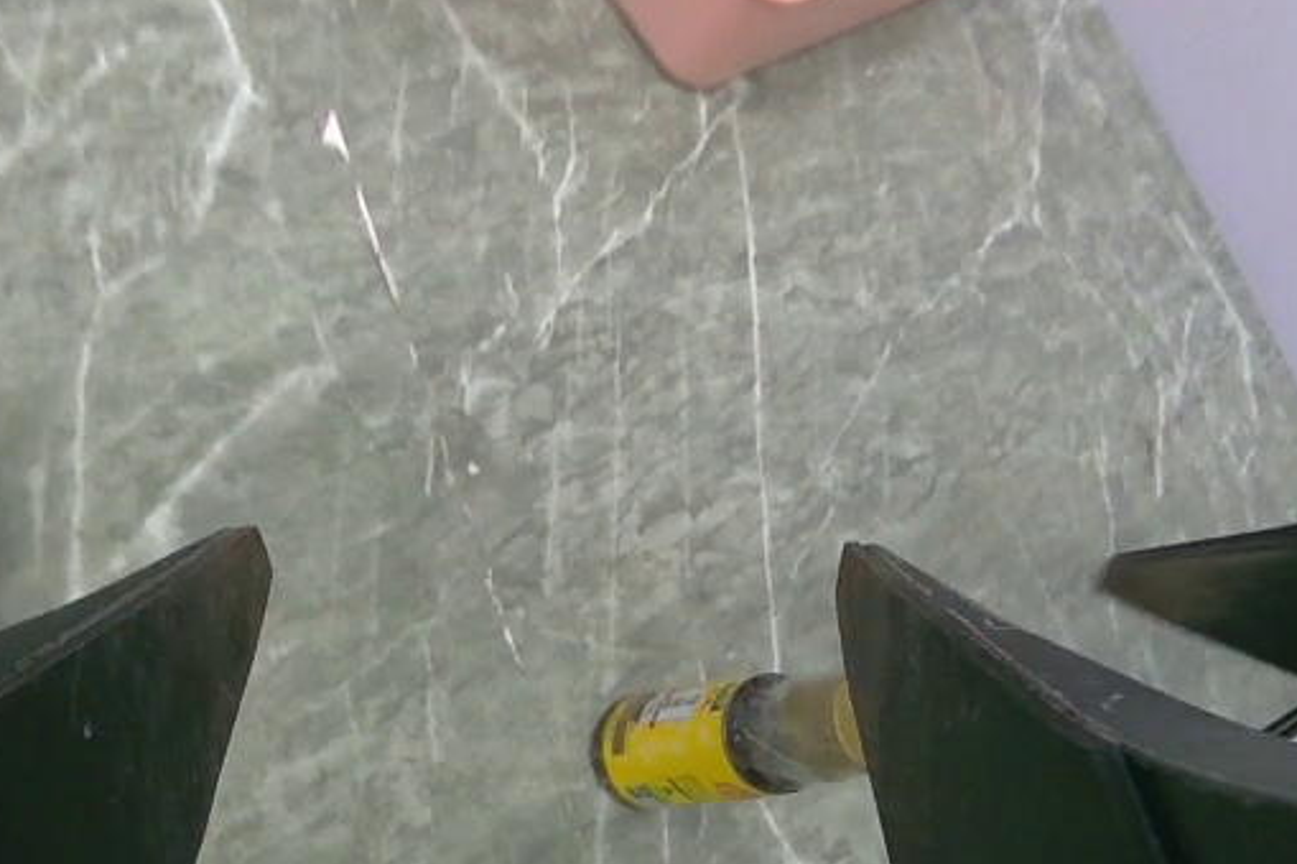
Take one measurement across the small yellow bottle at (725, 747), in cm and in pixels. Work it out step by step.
Physical size ≈ 3.6 cm
Edges: (716, 684), (734, 800)
Apparent size = √((734 − 716)² + (800 − 684)²) = 117 px
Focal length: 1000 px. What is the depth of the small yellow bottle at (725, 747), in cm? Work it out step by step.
Depth = focal length × physical size ÷ apparent size = 1000 × 3.6 ÷ 117 = 30.8 cm
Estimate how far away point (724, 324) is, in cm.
48.9
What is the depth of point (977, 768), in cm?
9.6
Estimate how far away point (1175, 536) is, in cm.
57.1
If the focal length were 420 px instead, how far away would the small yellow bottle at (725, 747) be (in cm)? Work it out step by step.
Depth = focal length × physical size ÷ apparent size = 420 × 3.6 ÷ 117 = 12.9 cm
